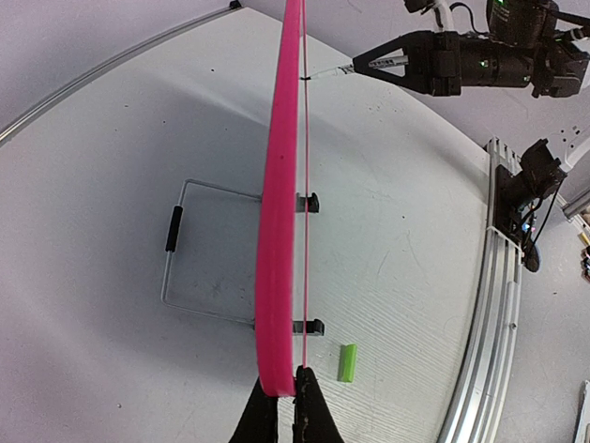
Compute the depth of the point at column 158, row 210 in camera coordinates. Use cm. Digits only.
34.8
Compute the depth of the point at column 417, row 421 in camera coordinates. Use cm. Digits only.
30.7
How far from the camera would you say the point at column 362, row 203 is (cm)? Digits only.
44.4
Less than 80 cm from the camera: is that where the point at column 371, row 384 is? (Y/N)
Y
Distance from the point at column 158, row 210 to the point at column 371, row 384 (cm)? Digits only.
31.4
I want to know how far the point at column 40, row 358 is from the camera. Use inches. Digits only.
9.0
